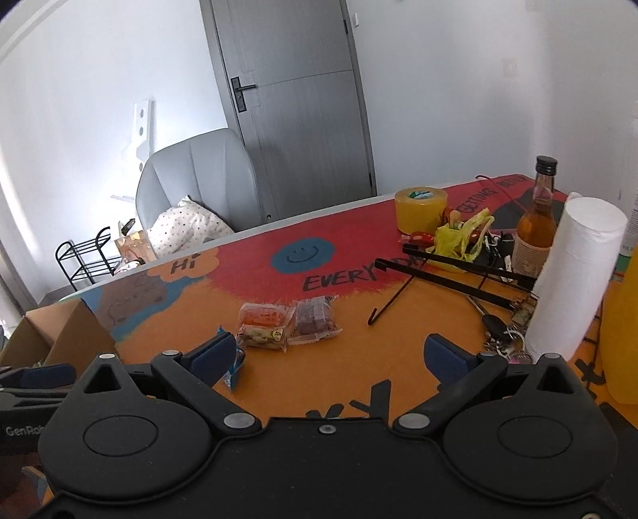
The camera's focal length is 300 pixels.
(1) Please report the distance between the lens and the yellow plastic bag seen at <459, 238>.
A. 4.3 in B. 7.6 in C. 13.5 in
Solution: C. 13.5 in
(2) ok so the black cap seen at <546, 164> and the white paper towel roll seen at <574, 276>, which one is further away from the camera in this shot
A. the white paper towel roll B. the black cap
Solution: B. the black cap
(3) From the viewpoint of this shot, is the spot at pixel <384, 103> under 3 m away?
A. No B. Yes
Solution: B. Yes
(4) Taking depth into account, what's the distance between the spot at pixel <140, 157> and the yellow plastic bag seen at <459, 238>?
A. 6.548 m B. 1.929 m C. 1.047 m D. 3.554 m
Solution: B. 1.929 m
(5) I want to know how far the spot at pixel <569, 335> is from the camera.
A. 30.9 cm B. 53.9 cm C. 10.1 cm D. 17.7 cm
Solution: D. 17.7 cm
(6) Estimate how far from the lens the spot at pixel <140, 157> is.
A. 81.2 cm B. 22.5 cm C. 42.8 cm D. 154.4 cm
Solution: D. 154.4 cm
